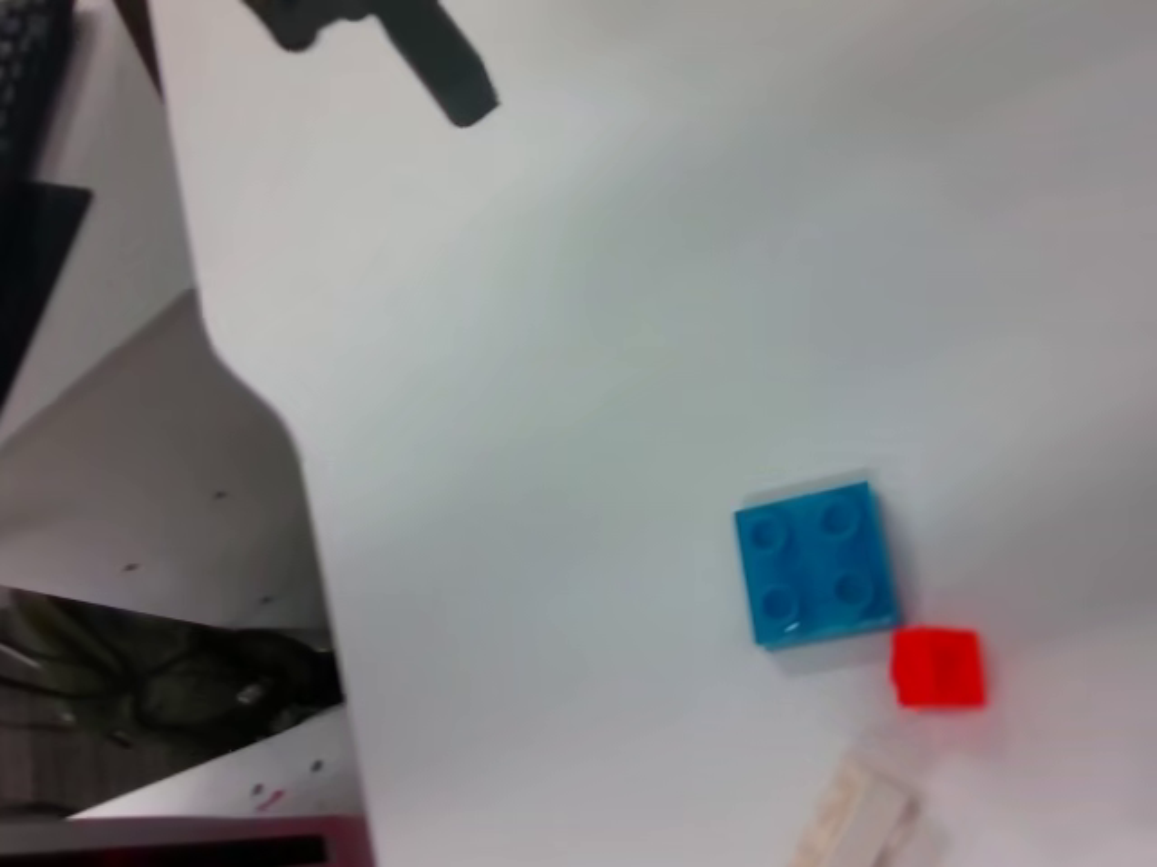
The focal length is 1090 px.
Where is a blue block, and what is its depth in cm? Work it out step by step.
Pixel: (814, 551)
Edge pixels: (804, 495), (830, 638)
Apparent size = √((830 - 804)² + (638 - 495)²) = 145 px
Real size ≈ 3.3 cm
Depth = focal length · real size / apparent size = 1090 · 3.3 / 145 = 24.8 cm
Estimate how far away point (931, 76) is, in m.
0.271
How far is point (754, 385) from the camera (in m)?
0.269
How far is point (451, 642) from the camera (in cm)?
28.6
